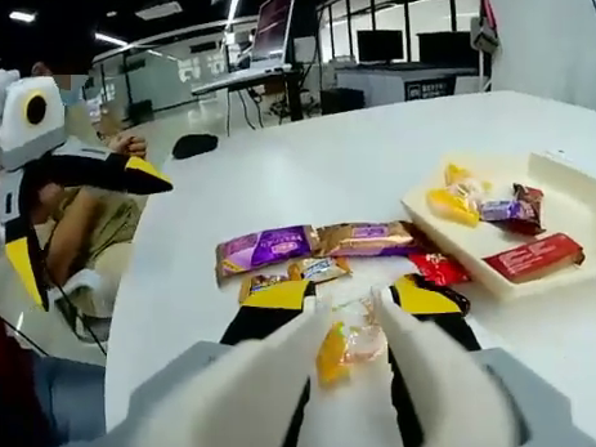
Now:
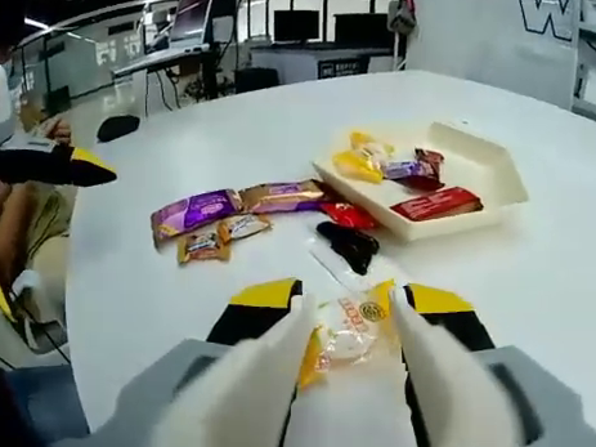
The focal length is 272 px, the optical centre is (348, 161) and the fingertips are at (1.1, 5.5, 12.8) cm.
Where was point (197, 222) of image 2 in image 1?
[266, 261]
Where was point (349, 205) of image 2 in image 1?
[441, 256]
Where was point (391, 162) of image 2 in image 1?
[489, 202]
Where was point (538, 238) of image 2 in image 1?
out of view
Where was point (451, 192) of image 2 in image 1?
[553, 240]
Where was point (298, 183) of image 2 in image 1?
[384, 225]
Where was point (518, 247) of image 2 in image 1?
out of view
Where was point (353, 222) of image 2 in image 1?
[445, 278]
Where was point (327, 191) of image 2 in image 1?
[417, 235]
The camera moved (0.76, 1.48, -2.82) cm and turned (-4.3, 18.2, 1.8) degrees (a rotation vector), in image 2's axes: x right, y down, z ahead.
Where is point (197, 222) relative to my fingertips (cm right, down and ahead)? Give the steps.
Match in image 1: (266, 261)
Lens distortion: significant, but it mostly cancels in the depth
Without the rotation = (266, 261) rotated by (4.3, -18.2, -1.8) degrees = (165, 257)
Shift in y = 257 − 222 = 35 px
Pixels from centre = 257 − 161 = 96 px
Depth = (focal length × move down − pixels from centre × move ahead) / shift = (272 × 1.48 − 96 × (-2.82)) / 35 = (402.56 − (-270.72)) / 35 = 673.28 / 35 = 19.2 cm
Right of the camera ≈ -12.1 cm
Down from the camera ≈ 4.9 cm
From the fingertips = (right, down, depth) − fingertips = (-12.1, 4.9, 19.2) − (1.1, 5.5, 12.8) = (-13.2, -0.6, 6.4) cm
Is that point where the fingertips would close? no
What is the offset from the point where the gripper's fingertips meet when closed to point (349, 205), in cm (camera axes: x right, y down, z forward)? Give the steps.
Match in image 1: (441, 256)
Lens distortion: too large to triangulate
Depth ≈ 21.2 cm
Right of the camera = (x − centre x) × depth / focal length = (349 − 348) × 21.2 / 272 = 0.1 cm
Down from the camera = (y − centre y) × depth / focal length = (205 − 161) × 21.2 / 272 = 3.4 cm
From the fingertips = (right, down, depth) − fingertips = (0.1, 3.4, 21.2) − (1.1, 5.5, 12.8) = (-1.0, -2.1, 8.4) cm
Is that point where the fingertips would close? no
